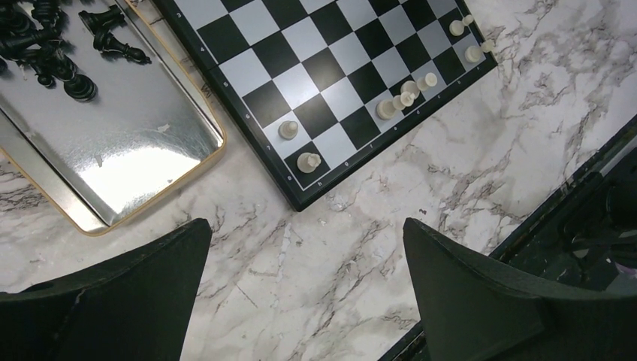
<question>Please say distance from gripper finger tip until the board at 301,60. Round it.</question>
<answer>19 centimetres</answer>
